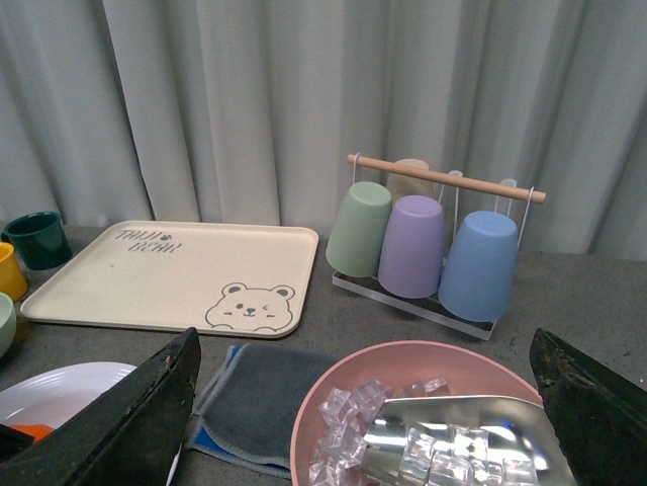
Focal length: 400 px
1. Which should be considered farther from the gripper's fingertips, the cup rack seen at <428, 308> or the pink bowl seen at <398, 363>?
The cup rack.
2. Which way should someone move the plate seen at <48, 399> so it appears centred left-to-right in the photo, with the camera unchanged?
Right.
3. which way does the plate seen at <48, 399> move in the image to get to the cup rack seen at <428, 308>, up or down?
Up.
